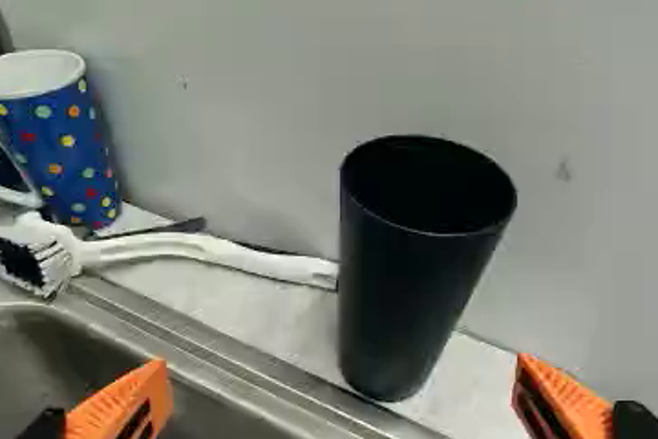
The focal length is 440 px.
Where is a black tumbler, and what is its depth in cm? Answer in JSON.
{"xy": [426, 205], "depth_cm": 27.0}
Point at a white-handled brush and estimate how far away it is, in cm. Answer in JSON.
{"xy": [41, 255], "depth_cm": 33.8}
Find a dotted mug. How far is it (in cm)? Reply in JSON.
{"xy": [33, 96], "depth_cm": 32.1}
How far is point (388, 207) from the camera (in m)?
0.272
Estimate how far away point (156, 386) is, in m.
0.171
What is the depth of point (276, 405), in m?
0.314
